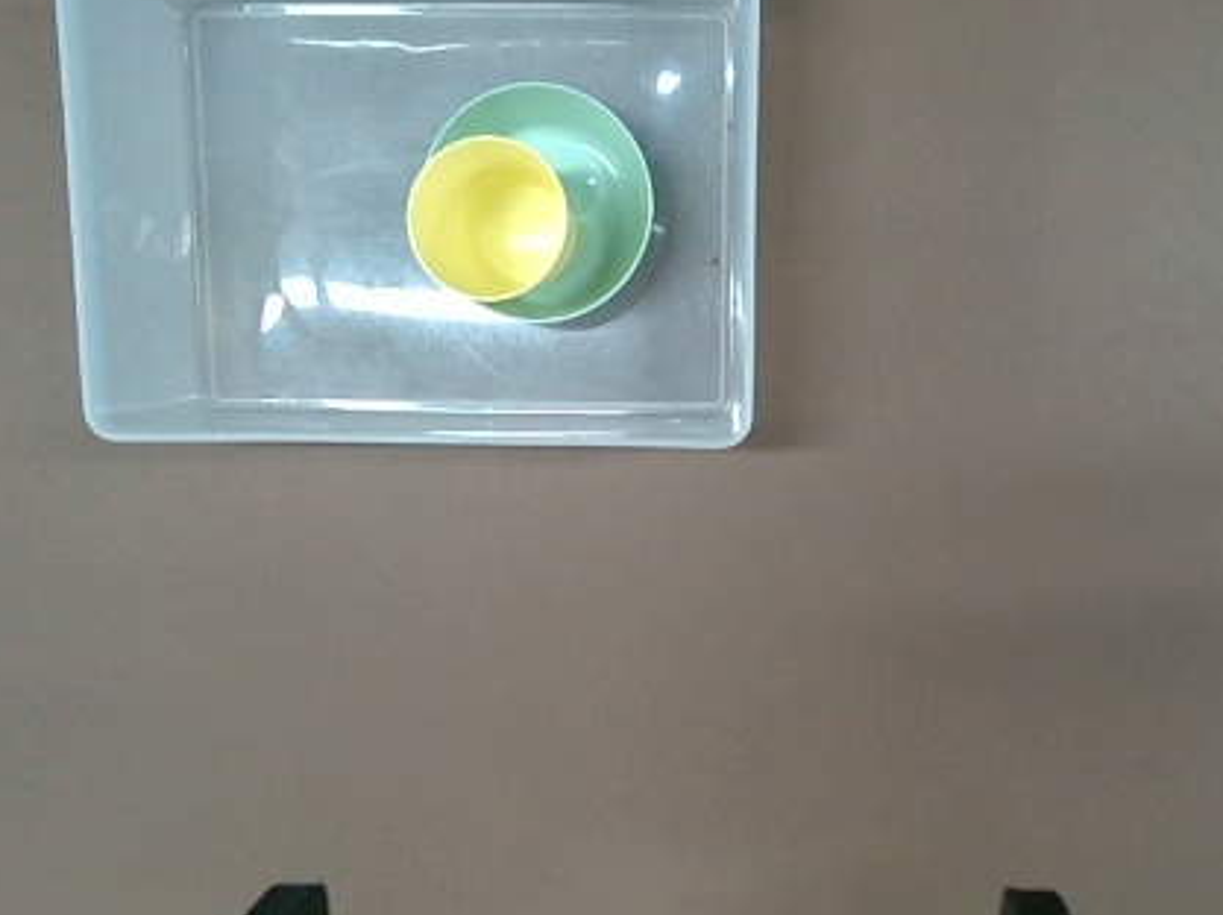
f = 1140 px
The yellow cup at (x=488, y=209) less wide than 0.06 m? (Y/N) N
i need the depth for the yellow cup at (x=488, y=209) roughly 0.550 m
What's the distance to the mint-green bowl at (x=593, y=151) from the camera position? roughly 0.594 m
